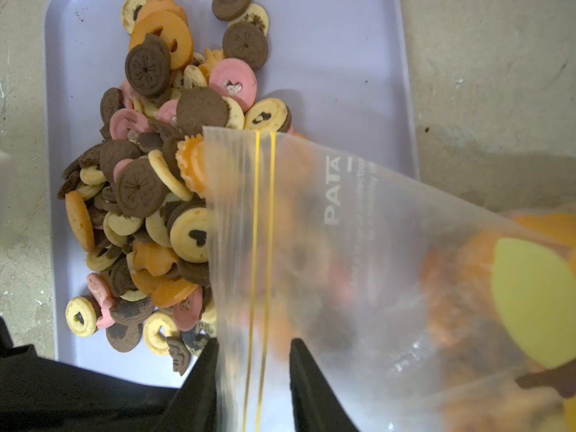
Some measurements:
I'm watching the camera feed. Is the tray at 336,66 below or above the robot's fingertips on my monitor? The tray at 336,66 appears above the robot's fingertips in the photo.
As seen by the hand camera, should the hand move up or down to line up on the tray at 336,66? To point straight at the tray at 336,66, the robot's hand shifts in its camera picture up.
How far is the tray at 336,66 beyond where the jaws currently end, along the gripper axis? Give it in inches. Counting only the direction the gripper points, the tray at 336,66 is ahead of the jaw tips by 4.7 in.
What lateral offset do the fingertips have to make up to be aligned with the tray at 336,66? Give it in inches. In the left-right direction, the tray at 336,66 is displaced from the claw by 2.0 in to the right.
